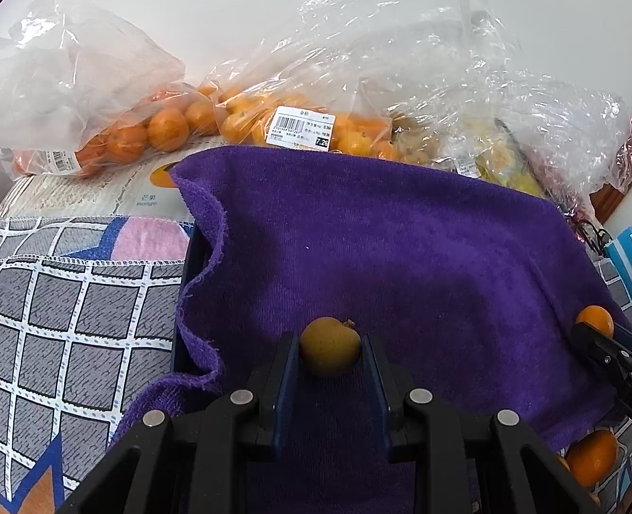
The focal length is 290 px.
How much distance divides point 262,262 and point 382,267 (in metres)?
0.07

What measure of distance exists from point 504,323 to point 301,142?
0.681 feet

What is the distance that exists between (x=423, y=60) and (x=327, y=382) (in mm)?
285

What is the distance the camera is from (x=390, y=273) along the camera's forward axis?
0.17m

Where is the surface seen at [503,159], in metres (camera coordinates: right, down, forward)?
(0.188, -0.101, 0.242)

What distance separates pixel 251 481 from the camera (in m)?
0.09

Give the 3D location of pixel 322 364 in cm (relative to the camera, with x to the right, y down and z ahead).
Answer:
(0.2, 4.4, 11.5)

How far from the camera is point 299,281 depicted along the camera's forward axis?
162 millimetres

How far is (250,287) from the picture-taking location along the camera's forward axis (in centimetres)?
14.9

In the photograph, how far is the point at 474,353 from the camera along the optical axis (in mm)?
149

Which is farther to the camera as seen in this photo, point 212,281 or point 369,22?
point 369,22

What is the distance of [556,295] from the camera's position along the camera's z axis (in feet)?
0.63

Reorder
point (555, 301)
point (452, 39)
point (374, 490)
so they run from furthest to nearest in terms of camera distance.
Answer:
point (452, 39)
point (555, 301)
point (374, 490)

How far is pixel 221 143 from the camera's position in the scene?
24.9 centimetres

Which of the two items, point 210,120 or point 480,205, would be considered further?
point 210,120

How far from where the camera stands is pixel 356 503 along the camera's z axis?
9.0 cm

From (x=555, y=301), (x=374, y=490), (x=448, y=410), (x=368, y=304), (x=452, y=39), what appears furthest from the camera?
(x=452, y=39)

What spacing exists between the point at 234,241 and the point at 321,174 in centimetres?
7.9

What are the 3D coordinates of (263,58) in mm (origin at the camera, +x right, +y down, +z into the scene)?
(-48, -176, 214)

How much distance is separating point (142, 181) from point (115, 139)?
53 millimetres

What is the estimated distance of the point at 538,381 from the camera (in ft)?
0.46

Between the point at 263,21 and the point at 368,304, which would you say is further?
the point at 263,21

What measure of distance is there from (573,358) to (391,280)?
16.9 cm
